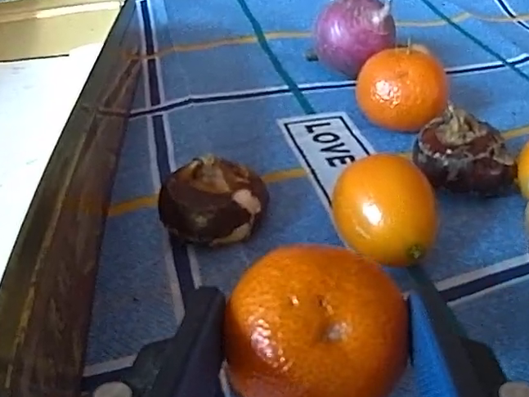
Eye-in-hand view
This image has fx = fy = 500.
If the large orange at <401, 84> swapped spots with whatever lies at the centre of the frame, would the large orange at <401, 84> head left or right?
1: left
2: right
Answer:
1
To keep a napkin apart from the large orange at <401, 84>, which side of the photo, left or right, should it be placed on?
1: left
2: right
Answer:
1
